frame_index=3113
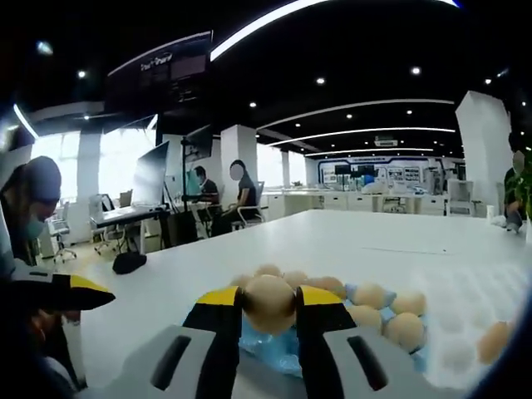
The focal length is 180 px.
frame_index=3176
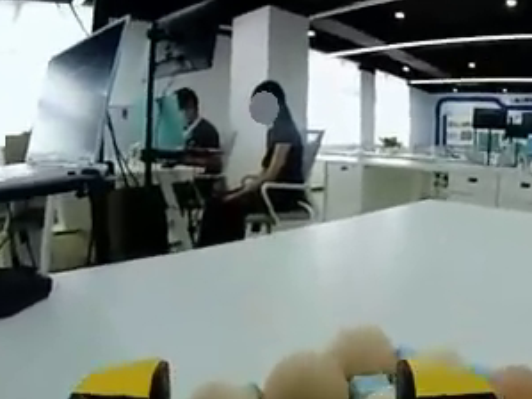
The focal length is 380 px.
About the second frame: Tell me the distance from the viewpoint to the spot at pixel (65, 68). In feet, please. 2.2
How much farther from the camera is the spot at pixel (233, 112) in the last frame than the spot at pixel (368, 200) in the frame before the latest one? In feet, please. 8.0
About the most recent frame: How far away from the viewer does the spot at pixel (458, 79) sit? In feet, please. 17.5
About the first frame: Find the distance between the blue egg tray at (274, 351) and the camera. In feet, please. 0.4
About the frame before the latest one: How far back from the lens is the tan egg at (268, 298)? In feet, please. 0.3
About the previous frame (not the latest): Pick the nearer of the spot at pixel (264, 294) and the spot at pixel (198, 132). spot at pixel (264, 294)
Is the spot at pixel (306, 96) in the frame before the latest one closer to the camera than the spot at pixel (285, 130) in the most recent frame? No.
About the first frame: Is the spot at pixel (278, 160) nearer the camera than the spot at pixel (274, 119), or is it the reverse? spot at pixel (274, 119)
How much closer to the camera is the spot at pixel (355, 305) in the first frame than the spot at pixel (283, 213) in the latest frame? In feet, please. 7.0
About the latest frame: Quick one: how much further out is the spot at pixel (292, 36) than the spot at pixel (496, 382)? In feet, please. 14.6
